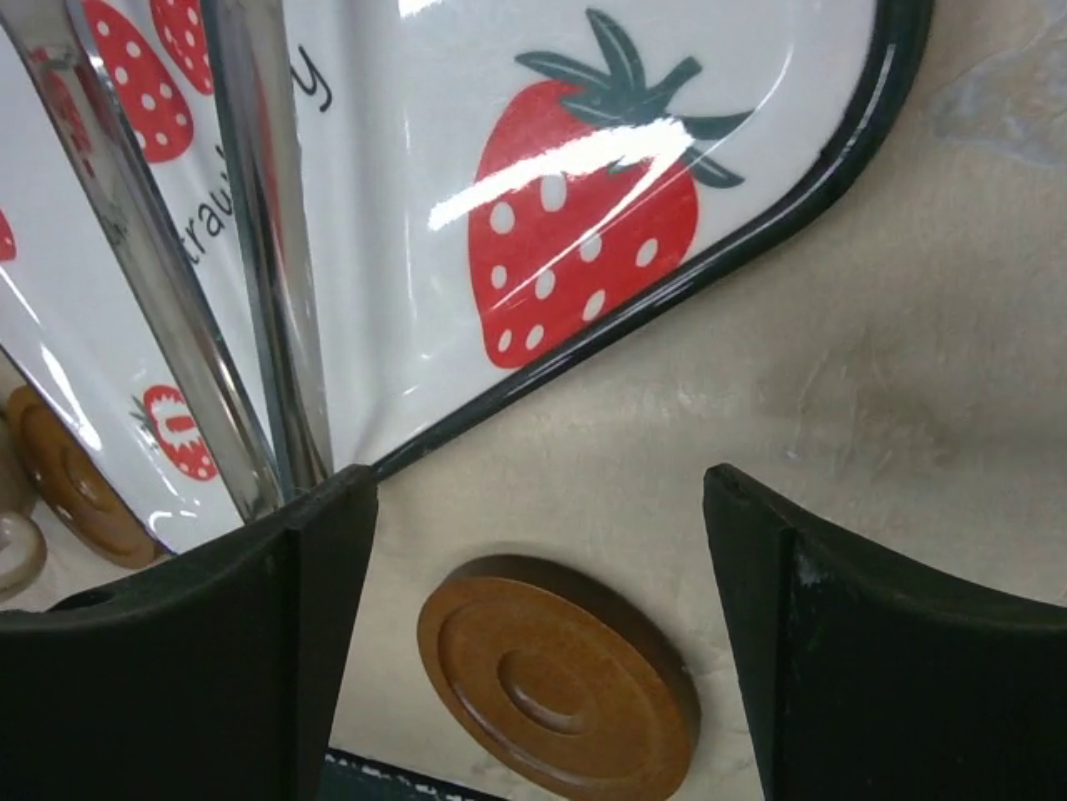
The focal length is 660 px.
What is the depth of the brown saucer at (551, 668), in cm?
22.4
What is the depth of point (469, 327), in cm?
18.7
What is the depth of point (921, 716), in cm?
6.5
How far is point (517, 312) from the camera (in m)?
0.175
